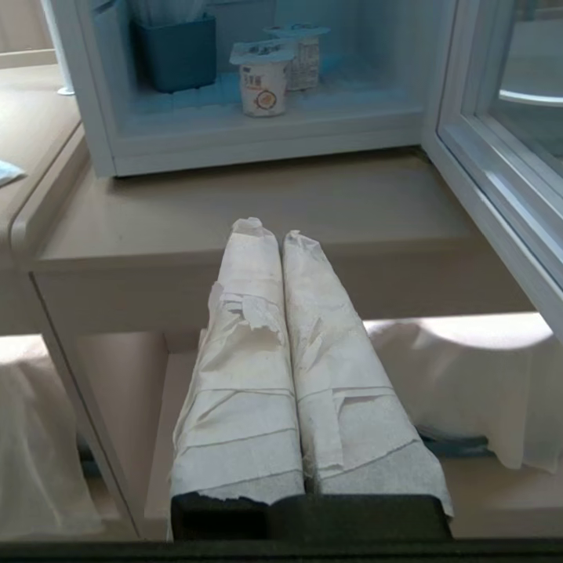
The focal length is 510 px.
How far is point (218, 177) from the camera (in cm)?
54.7
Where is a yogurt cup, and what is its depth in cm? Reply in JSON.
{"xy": [261, 58], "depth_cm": 49.2}
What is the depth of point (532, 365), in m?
0.658
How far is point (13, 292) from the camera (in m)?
0.493
